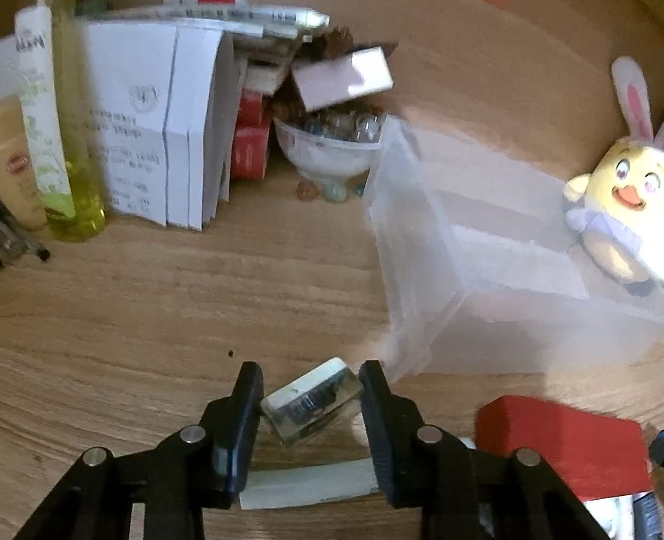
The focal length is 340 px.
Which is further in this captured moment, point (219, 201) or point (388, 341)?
point (219, 201)

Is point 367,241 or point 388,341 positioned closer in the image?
point 388,341

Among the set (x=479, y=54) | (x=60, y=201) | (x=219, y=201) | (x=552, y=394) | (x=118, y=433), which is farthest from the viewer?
(x=479, y=54)

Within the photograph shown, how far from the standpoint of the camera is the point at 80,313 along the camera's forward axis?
0.484 ft

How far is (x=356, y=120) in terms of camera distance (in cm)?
24.9

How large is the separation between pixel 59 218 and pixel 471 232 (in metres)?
0.33

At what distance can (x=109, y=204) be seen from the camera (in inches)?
7.91

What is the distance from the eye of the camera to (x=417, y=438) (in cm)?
7.2

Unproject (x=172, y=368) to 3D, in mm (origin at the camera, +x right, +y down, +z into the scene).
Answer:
(-77, 47, 143)

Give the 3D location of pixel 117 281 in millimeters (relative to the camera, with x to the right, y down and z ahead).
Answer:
(-127, 5, 169)

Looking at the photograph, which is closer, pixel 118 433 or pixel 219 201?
pixel 118 433

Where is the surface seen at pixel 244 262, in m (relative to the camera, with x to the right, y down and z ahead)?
(-0.054, -0.005, 0.202)

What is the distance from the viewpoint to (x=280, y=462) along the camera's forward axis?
12.5 cm

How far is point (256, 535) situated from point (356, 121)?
0.27m

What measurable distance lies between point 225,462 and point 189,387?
85 mm

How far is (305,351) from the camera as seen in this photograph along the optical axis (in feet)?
0.55

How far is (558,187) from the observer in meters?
0.26

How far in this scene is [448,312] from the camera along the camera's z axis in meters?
0.12

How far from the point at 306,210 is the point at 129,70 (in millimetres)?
163

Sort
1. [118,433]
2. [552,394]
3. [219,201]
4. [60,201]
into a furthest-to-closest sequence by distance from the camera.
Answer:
[219,201] > [552,394] > [60,201] > [118,433]

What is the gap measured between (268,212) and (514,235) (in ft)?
0.78

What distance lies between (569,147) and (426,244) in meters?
0.36

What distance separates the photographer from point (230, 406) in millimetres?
86
